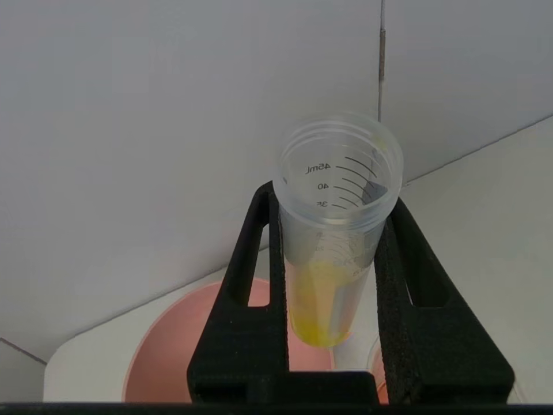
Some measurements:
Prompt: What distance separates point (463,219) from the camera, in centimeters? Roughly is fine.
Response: 39 cm

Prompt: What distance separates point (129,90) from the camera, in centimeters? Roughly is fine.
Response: 25 cm

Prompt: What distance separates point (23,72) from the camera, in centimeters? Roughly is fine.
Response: 22 cm

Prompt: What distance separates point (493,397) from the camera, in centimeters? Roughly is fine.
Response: 6 cm

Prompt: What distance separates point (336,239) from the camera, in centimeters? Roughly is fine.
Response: 10 cm

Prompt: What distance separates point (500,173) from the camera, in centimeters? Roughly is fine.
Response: 42 cm

